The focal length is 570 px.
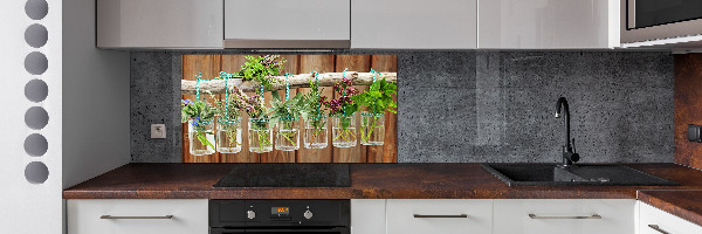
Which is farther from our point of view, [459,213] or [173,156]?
[173,156]

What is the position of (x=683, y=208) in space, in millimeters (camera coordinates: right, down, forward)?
(1003, 277, 1727)

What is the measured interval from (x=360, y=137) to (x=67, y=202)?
4.16 ft

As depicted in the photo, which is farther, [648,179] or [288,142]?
[288,142]

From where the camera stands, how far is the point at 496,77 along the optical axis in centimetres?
272

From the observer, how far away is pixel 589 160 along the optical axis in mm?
2729

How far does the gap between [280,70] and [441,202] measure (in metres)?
1.06

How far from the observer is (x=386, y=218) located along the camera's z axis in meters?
2.08

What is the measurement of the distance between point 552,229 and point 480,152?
721mm

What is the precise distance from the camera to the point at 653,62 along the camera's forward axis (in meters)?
2.71

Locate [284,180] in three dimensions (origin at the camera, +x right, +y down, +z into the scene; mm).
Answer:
(-256, 247, 2219)

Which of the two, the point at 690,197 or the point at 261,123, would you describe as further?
the point at 261,123

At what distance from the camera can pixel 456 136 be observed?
2.74m

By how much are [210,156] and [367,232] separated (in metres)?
1.00

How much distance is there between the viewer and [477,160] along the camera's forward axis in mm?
2748

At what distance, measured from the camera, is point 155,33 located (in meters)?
2.32

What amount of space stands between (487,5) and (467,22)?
0.11 meters

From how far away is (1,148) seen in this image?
2.12 metres

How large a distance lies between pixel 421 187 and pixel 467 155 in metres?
0.73

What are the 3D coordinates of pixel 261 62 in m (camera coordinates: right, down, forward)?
(-0.42, -0.26, 2.69)

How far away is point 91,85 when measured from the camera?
7.59ft
